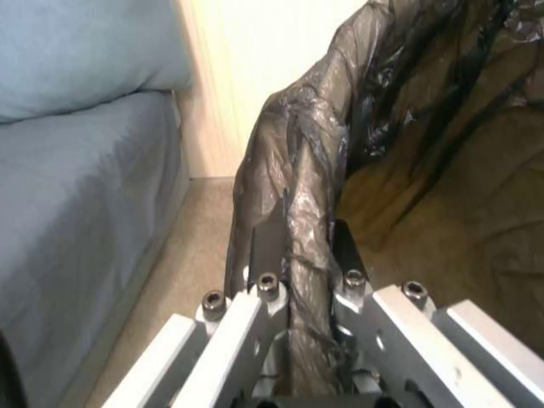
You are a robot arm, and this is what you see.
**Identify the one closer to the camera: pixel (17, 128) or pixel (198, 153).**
pixel (17, 128)

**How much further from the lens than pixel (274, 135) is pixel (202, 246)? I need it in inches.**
25.4 inches

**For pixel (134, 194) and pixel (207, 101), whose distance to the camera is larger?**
pixel (207, 101)

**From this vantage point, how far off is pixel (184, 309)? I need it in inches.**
26.3 inches

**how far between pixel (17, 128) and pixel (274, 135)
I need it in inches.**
30.6 inches

